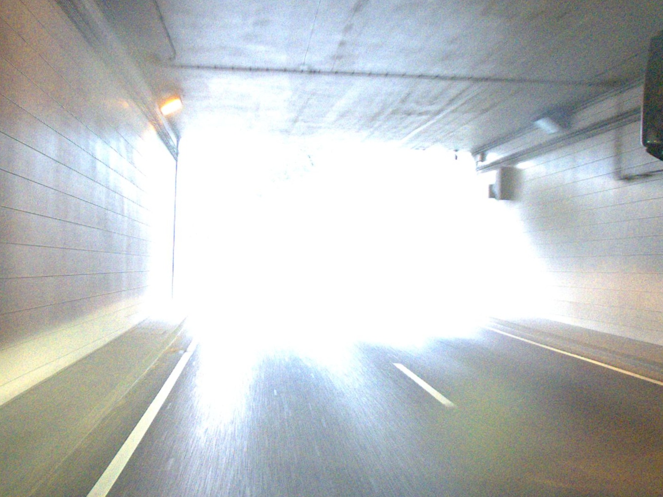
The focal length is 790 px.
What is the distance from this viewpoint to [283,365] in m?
11.1

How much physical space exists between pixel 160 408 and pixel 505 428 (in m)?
3.40

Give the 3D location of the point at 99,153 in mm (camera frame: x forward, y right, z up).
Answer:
(10650, -3161, 1235)

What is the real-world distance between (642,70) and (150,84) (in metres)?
12.1

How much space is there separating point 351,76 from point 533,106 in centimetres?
461

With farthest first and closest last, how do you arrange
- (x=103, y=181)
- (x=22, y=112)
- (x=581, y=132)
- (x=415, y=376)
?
1. (x=581, y=132)
2. (x=103, y=181)
3. (x=415, y=376)
4. (x=22, y=112)

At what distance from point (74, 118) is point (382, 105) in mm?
9400

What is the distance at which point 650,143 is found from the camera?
478 cm

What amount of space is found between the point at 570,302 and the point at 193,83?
899 cm

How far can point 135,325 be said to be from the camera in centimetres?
1453

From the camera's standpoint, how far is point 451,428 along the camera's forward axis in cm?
719

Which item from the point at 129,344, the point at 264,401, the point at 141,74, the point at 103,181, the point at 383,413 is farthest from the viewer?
the point at 141,74

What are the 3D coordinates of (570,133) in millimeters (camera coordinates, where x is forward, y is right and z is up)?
(17389, 5119, 2349)

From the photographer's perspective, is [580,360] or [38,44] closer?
[38,44]

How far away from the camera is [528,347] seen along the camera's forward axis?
13914 mm

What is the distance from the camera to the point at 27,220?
24.1 feet

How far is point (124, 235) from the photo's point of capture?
42.6 ft

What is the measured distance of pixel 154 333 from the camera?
1372 centimetres

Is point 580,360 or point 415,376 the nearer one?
point 415,376

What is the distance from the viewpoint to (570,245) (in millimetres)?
17182

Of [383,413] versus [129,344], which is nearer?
[383,413]

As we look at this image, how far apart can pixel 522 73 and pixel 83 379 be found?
9464 millimetres

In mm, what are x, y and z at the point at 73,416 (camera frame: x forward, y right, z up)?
(6783, -2242, -1390)
